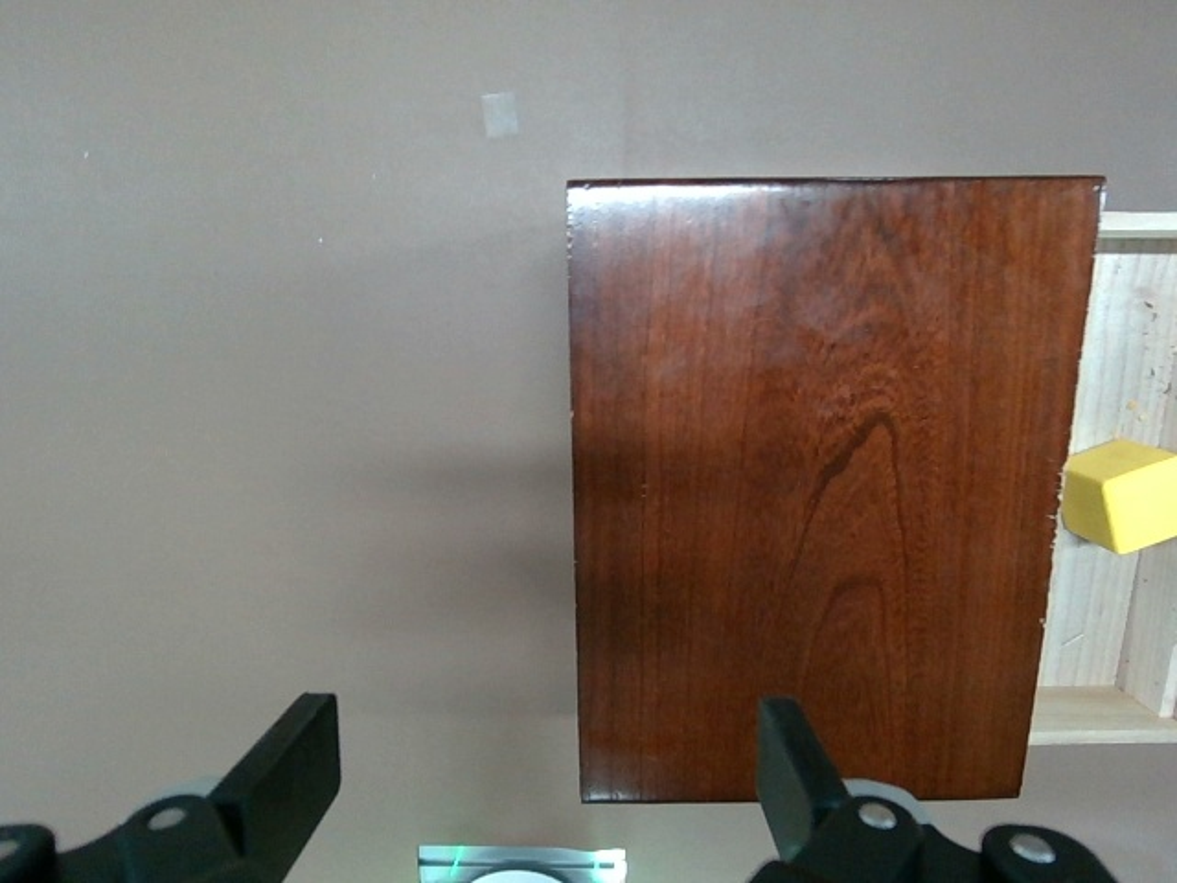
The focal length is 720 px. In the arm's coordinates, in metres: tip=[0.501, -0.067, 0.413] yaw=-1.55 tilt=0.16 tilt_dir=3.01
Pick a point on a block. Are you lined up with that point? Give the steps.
Block: at (1122, 482)
Where the gripper would land: (583, 469)
Offset right in the image ≈ 0.313 m
Offset up in the image ≈ -0.027 m
Image right, in the arm's axes = (cos(yaw), sin(yaw)) = (cos(-1.55), sin(-1.55)) = (0.021, -1.000)
Image up, in the arm's axes = (-sin(yaw), cos(yaw)) = (1.000, 0.021)
Move = offset right × image right + offset up × image up = 0.313 × (0.021, -1.000) + (-0.027) × (1.000, 0.021) = (-0.020, -0.314) m
Target = tip + move = (0.501, -0.067) + (-0.020, -0.314) = (0.481, -0.381) m
Length of the move = √((-0.020)² + (-0.314)²) = 0.315 m
Lined up (within 0.02 m)? 0.315 ≥ 0.02, so no
